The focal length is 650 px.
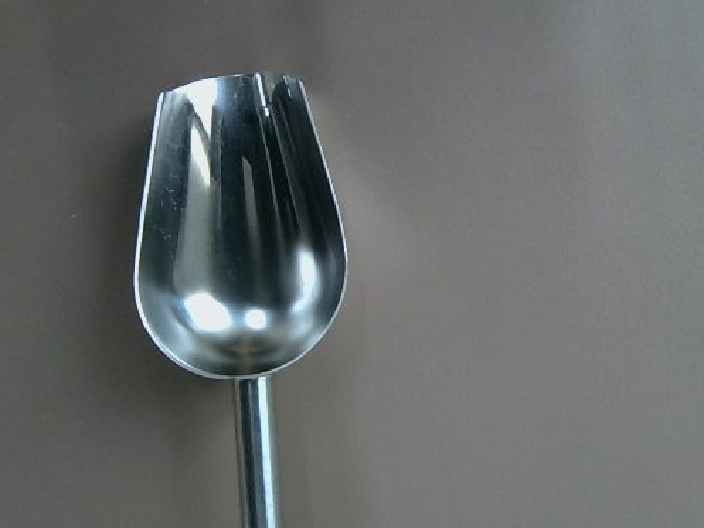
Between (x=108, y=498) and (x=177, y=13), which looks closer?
(x=177, y=13)

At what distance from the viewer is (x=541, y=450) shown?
322mm

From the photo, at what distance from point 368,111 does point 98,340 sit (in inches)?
7.14

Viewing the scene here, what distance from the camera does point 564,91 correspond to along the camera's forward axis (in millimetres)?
309

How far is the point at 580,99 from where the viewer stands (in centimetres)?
30.9

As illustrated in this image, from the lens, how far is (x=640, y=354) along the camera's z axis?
31.3cm

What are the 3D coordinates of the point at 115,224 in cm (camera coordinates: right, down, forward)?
(-12.0, -2.0, 34.0)

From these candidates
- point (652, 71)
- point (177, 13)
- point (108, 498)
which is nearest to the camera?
point (652, 71)

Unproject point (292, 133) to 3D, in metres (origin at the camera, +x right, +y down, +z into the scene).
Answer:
(-0.028, -0.061, 0.307)

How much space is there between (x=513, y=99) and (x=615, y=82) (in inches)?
1.92

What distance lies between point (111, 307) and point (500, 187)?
0.206 metres

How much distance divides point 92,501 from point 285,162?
0.205 m

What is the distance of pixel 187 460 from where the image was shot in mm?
343

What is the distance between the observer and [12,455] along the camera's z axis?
0.354 metres

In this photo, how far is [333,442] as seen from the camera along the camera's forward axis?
33.4cm

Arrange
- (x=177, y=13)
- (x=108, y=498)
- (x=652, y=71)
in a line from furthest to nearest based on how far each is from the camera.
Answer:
(x=108, y=498), (x=177, y=13), (x=652, y=71)

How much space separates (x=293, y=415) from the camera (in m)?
0.335

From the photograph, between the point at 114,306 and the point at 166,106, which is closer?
the point at 166,106

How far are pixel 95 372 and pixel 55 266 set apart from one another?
58 millimetres

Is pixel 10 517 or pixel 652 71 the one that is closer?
pixel 652 71

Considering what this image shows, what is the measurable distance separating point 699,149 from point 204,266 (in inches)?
9.46

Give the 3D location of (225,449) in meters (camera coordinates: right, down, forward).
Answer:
(-0.064, 0.095, 0.341)

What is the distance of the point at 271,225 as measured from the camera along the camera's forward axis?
1.016ft
